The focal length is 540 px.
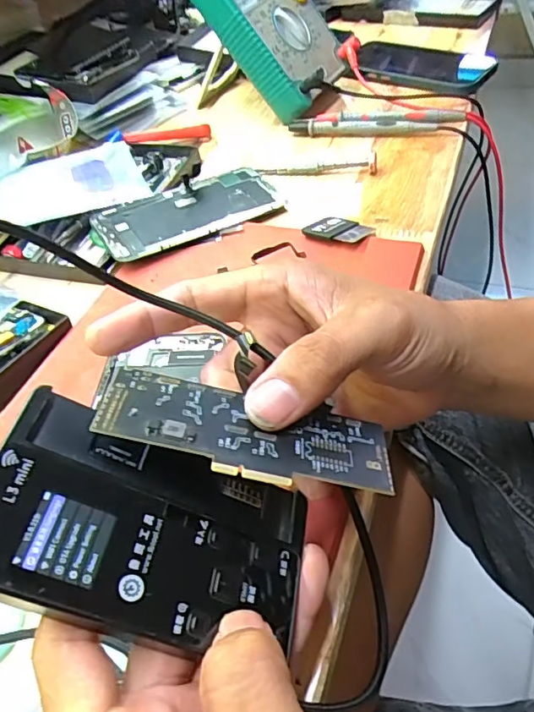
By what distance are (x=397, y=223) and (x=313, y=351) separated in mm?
233

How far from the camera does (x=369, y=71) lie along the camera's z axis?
553 mm

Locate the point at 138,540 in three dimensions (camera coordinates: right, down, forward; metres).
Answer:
(-0.040, 0.057, 0.167)

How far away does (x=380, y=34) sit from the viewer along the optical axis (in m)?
0.662

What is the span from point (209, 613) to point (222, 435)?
0.054 meters

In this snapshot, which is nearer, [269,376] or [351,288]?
[269,376]

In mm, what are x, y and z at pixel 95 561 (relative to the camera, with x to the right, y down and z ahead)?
(-51, 61, 159)

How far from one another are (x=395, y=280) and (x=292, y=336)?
0.138 m

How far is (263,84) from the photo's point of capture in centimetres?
49.3

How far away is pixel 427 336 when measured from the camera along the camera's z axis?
210 mm

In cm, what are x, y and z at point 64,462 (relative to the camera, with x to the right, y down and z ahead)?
(-6.3, 3.3, 16.8)

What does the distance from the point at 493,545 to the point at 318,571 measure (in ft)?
0.831

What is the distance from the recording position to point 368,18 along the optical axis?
715mm

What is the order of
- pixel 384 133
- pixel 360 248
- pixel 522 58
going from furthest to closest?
pixel 522 58
pixel 384 133
pixel 360 248

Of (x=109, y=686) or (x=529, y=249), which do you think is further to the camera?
(x=529, y=249)

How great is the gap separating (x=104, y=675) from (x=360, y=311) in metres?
0.141

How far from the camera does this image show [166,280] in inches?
14.47

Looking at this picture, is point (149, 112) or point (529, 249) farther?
point (529, 249)

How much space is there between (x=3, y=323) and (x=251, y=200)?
197 millimetres

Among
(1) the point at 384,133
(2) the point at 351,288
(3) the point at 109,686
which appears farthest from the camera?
(1) the point at 384,133

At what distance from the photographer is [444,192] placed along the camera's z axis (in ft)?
1.319

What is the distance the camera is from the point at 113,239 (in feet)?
1.256

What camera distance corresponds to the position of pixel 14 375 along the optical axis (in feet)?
1.008
